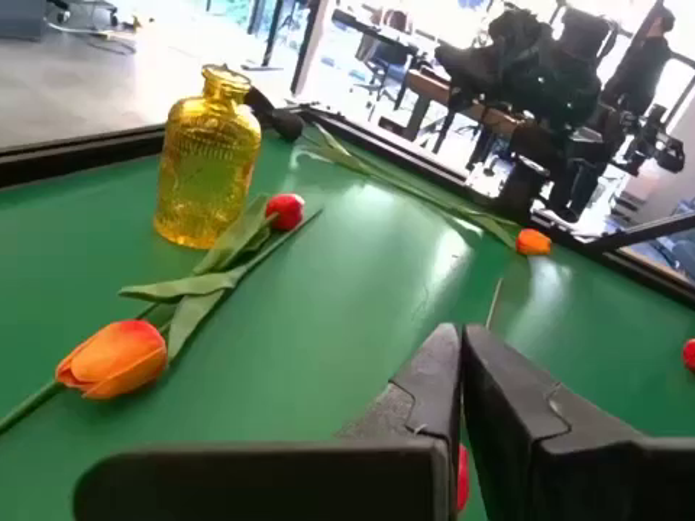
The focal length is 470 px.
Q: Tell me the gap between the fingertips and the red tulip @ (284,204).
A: It's 34.6 cm.
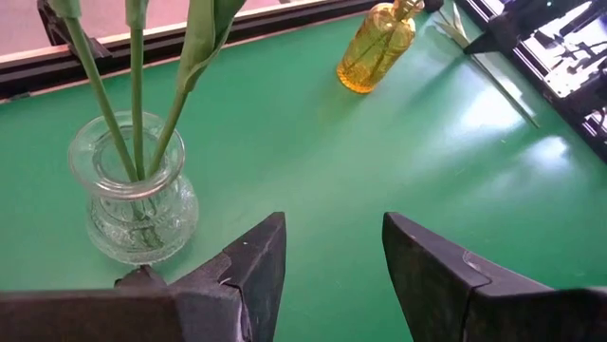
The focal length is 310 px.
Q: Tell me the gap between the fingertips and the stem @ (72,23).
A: It's 11.8 cm.
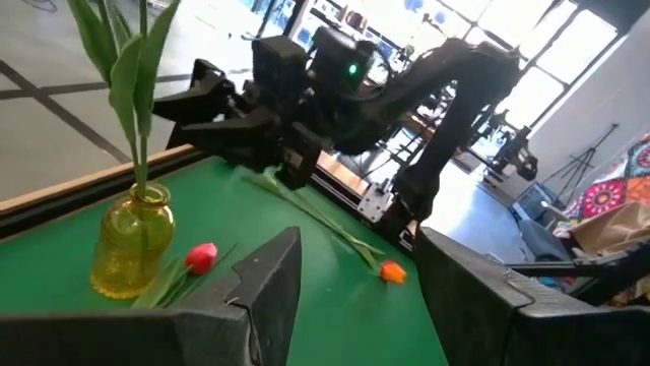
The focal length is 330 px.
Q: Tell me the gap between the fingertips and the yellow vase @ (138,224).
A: It's 26.7 cm.
